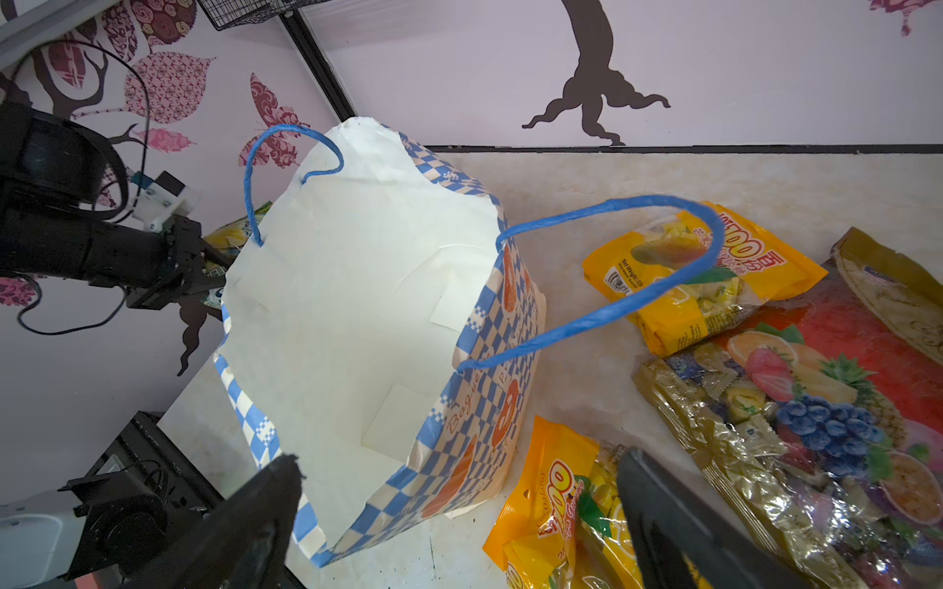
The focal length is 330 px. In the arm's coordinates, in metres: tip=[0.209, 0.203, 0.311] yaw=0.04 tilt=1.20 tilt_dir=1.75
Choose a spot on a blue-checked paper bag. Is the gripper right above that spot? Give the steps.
Blue-checked paper bag: at (450, 471)
Going straight down, the gripper lands at: (553, 541)
Gap right in the image ≈ -0.036 m
Gap up in the image ≈ 0.020 m
Image right, in the arm's axes = (cos(yaw), sin(yaw)) = (cos(0.04), sin(0.04)) = (0.999, 0.040)
Image up, in the arm's axes = (-sin(yaw), cos(yaw)) = (-0.040, 0.999)
Move = gap right × image right + gap up × image up = -0.036 × (0.999, 0.040) + 0.020 × (-0.040, 0.999) = (-0.037, 0.019) m
Target = tip + move = (0.209, 0.203) + (-0.037, 0.019) = (0.172, 0.222) m
Length of the move = √((-0.037)² + 0.019²) = 0.042 m
Lined up (within 0.02 m)? 0.042 ≥ 0.02, so no
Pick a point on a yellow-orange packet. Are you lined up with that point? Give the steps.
Yellow-orange packet: at (761, 271)
Going straight down, the gripper lands at: (553, 541)
Gap right in the image ≈ 0.236 m
Gap up in the image ≈ 0.188 m
Image right, in the arm's axes = (cos(yaw), sin(yaw)) = (cos(0.04), sin(0.04)) = (0.999, 0.040)
Image up, in the arm's axes = (-sin(yaw), cos(yaw)) = (-0.040, 0.999)
Move = gap right × image right + gap up × image up = 0.236 × (0.999, 0.040) + 0.188 × (-0.040, 0.999) = (0.228, 0.197) m
Target = tip + move = (0.209, 0.203) + (0.228, 0.197) = (0.437, 0.400) m
Length of the move = √(0.228² + 0.197²) = 0.301 m
Lined up (within 0.02 m)? 0.301 ≥ 0.02, so no
